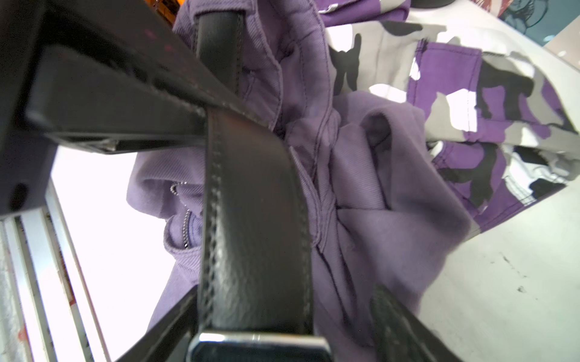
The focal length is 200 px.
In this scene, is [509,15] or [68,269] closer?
[68,269]

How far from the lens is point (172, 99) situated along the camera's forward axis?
0.07 metres

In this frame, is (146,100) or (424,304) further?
(424,304)

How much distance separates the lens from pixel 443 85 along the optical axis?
0.22 m

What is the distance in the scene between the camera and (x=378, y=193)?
0.14m

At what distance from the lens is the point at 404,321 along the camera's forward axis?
69 millimetres

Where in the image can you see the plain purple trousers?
[392,219]

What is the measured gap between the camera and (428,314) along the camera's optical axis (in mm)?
212

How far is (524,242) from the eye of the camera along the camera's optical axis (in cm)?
23.3

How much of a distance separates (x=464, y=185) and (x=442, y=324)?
0.14 metres

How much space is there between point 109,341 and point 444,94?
429mm

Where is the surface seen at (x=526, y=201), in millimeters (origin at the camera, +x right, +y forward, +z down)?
(285, 243, 25)

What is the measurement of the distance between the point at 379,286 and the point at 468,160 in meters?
0.18

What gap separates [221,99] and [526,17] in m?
0.57

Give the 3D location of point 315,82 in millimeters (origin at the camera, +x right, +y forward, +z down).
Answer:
(25, 189, -83)

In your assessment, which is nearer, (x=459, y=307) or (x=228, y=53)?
(x=228, y=53)

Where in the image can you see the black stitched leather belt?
(254, 219)

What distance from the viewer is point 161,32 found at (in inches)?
2.74

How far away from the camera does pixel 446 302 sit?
215 mm
